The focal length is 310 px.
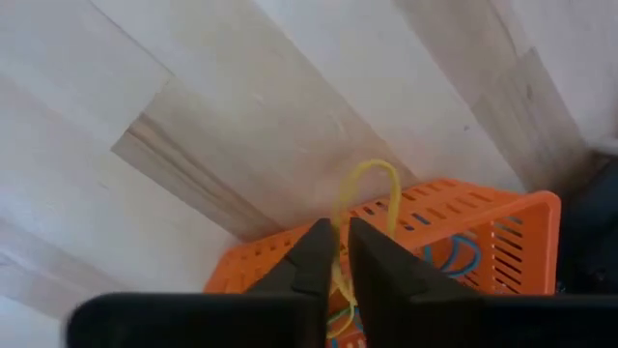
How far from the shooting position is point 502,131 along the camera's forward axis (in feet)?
0.557

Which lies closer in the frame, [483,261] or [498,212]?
[498,212]

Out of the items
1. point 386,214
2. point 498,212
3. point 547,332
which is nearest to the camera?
point 547,332

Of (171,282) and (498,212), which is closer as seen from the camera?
(498,212)

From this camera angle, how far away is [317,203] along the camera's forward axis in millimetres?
163

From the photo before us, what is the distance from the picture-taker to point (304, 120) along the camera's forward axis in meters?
0.147

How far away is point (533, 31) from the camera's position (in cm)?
15.3

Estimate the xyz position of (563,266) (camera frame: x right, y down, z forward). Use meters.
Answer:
(0.144, 0.052, 0.177)

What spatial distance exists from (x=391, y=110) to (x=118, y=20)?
0.398 feet

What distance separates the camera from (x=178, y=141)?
13.9 cm

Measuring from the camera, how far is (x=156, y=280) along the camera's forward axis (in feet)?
0.526

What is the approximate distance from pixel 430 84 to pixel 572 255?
0.127 meters

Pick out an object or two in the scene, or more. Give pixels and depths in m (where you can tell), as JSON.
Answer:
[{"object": "bin", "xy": [454, 253], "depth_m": 0.183}, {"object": "yellow band", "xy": [372, 197]}]

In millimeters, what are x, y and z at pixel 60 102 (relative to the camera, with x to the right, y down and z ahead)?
(-100, -29, 125)

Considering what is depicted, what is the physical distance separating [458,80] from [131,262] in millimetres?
185

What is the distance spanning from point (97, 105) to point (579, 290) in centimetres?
25.8

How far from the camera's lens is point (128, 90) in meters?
0.128

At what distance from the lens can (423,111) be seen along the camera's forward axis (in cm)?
15.7
